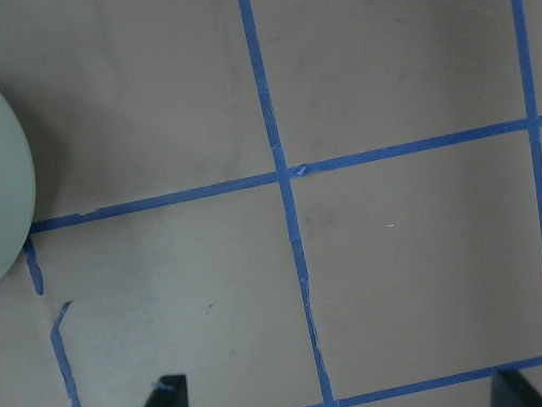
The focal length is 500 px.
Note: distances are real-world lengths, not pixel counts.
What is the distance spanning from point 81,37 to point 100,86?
0.144 feet

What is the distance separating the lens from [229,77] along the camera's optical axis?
0.45 m

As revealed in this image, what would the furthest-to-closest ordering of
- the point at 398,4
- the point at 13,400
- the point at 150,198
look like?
the point at 13,400 > the point at 150,198 > the point at 398,4

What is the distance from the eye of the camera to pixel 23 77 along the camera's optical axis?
1.466ft

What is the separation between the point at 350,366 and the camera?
49.7 cm

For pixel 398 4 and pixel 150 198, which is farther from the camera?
pixel 150 198

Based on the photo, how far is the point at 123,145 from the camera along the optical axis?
0.46 metres

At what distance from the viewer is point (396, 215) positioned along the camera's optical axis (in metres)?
0.47

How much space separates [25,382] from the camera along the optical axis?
0.50 meters

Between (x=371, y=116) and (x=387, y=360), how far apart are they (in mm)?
243

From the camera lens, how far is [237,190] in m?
0.47

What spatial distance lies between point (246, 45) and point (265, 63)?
0.075 ft

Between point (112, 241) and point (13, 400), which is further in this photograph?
point (13, 400)

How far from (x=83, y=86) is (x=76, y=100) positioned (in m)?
0.01

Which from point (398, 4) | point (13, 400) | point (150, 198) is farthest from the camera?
point (13, 400)

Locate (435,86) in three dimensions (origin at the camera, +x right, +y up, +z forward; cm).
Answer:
(14.9, 10.6, 44.4)

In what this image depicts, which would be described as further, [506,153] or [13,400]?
[13,400]

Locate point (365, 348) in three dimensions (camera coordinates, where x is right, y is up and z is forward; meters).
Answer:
(0.094, -0.145, 0.494)

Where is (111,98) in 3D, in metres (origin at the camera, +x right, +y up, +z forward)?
(-0.141, 0.093, 0.450)

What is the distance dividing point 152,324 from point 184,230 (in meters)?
0.10

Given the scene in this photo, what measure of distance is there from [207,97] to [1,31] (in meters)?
0.18

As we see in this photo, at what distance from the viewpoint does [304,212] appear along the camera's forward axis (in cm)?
46.8

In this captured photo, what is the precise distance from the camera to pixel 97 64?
1.458ft
